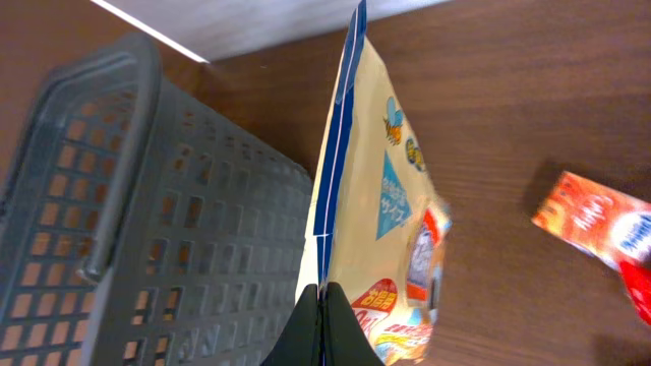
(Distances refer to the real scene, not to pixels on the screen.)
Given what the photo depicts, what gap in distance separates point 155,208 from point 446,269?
0.285 meters

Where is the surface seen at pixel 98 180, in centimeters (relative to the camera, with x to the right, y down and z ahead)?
(-30.6, -0.4, 43.9)

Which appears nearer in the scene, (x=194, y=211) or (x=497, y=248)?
(x=194, y=211)

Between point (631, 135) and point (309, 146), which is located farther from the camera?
point (309, 146)

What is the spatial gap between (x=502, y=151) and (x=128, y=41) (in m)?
0.357

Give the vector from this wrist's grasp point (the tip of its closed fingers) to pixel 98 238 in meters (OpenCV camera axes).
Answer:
(-0.140, 0.000, 0.107)

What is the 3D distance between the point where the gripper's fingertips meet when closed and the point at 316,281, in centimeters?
0.8

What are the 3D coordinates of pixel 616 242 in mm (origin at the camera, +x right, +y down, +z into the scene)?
(217, 44, 244)

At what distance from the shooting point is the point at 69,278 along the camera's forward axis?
419mm

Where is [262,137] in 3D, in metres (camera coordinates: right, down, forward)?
(-0.109, -0.079, 0.566)

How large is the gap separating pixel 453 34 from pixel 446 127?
0.400 ft

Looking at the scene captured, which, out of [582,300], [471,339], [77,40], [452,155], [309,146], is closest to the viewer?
[582,300]

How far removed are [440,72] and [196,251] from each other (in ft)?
1.116

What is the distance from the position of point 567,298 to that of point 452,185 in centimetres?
14.6

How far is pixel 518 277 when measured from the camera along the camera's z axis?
312 millimetres

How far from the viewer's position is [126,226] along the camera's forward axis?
210 mm

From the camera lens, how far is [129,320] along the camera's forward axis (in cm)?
21.9

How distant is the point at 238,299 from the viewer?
0.324m

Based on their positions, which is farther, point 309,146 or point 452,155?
point 309,146

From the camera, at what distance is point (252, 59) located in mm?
635

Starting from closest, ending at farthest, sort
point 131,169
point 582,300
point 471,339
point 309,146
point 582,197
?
point 131,169 < point 582,197 < point 582,300 < point 471,339 < point 309,146

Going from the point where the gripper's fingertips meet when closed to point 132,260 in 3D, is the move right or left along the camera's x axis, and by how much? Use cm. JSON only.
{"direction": "left", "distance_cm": 12.7}

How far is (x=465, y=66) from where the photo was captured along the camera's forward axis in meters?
0.387

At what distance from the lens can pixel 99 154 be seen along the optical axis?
0.437 meters

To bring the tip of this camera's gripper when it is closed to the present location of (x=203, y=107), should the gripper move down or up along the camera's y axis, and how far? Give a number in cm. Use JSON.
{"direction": "up", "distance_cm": 9.8}

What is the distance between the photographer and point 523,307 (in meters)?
0.304

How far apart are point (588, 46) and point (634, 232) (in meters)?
0.192
